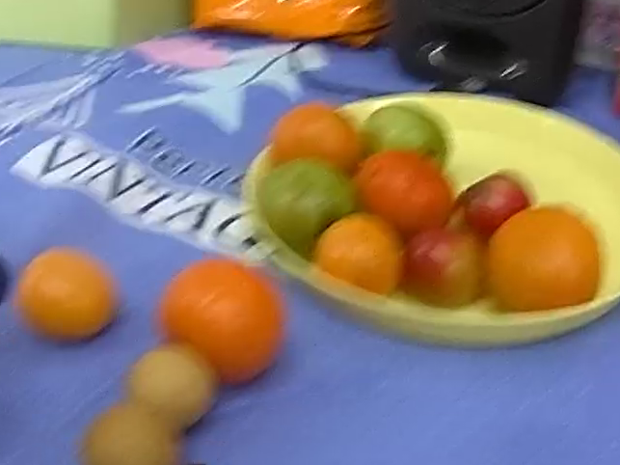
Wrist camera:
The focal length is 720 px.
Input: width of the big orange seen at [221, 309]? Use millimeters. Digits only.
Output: 39
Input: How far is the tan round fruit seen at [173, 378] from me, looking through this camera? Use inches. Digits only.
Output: 7.8
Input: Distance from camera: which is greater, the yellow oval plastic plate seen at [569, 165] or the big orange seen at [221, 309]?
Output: yellow oval plastic plate
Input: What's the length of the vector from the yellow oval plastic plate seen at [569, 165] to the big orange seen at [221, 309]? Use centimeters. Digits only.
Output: 21.6
